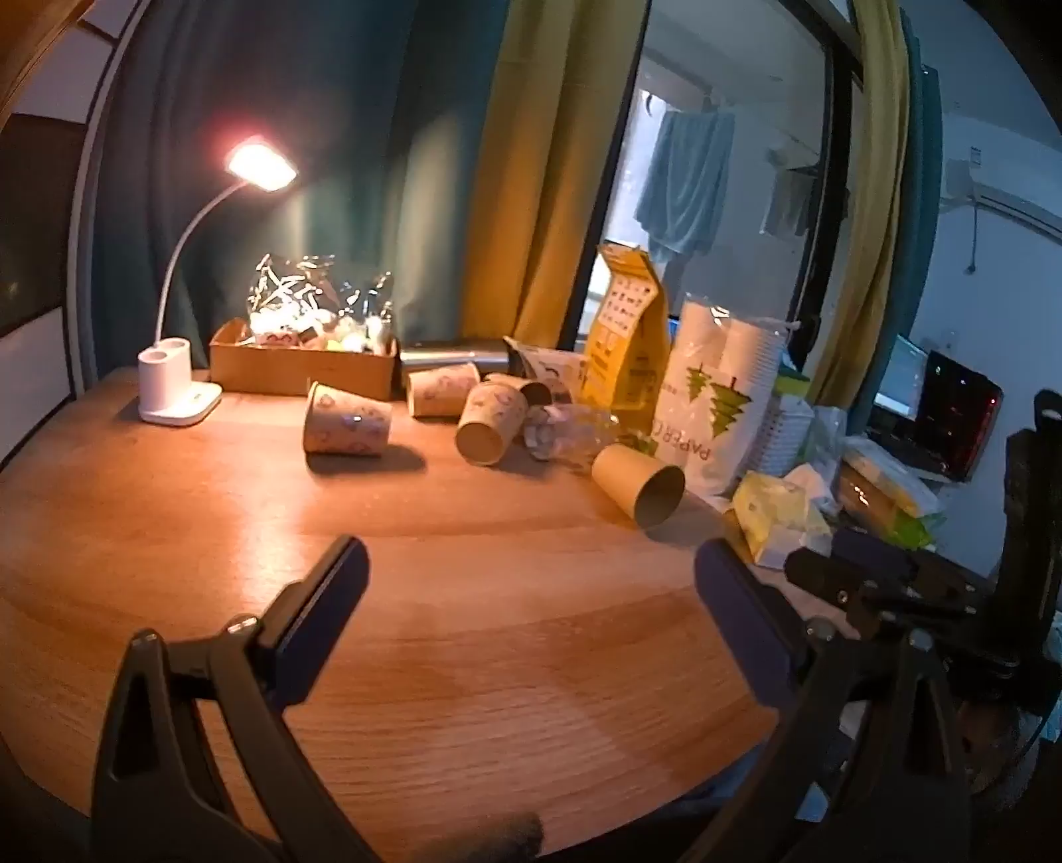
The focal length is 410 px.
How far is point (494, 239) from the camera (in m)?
0.522
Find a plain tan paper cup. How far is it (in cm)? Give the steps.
Position in the image: (647, 486)
Opposite edges: (616, 502), (659, 460)
Apparent size = √((659 − 616)² + (502 − 460)²) = 60 px
Real size ≈ 5.8 cm
Depth = focal length × real size ÷ apparent size = 410 × 5.8 ÷ 60 = 39.6 cm
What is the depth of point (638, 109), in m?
1.413
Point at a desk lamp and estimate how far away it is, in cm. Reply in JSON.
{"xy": [182, 403], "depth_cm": 35.0}
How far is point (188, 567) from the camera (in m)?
0.200
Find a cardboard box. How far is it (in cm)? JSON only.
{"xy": [237, 366], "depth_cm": 41.9}
